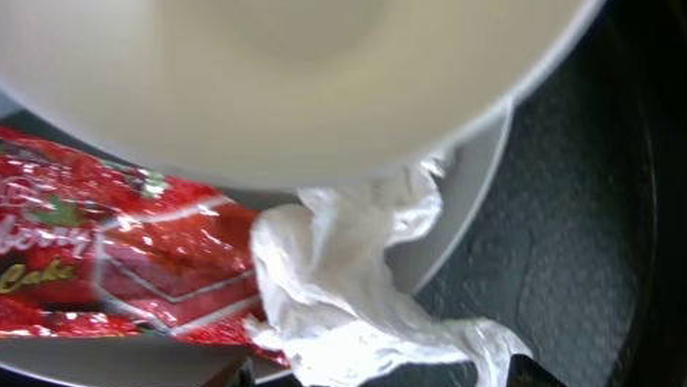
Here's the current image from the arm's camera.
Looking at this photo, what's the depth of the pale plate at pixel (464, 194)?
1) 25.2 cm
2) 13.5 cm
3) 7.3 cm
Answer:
2)
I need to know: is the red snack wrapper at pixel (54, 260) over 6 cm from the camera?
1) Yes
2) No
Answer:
1)
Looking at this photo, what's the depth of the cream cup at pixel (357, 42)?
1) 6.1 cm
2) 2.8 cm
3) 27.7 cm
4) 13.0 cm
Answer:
4)
